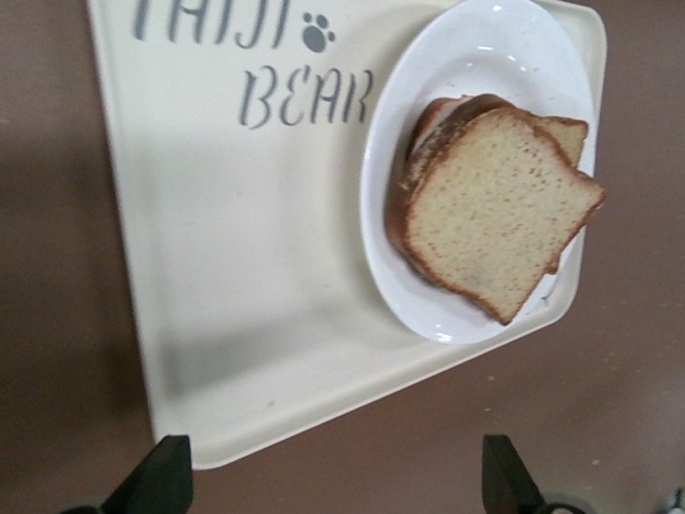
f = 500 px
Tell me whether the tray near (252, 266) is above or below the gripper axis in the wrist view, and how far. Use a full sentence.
Measured in the wrist cam image, the tray near (252, 266)'s vertical distance from the end effector's aim line is 4.9 cm up.
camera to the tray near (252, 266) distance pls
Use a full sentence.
The camera sees the tray near (252, 266) at a depth of 26.9 cm.
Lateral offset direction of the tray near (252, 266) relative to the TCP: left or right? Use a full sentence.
With the gripper as reference, the tray near (252, 266) sits to the left.
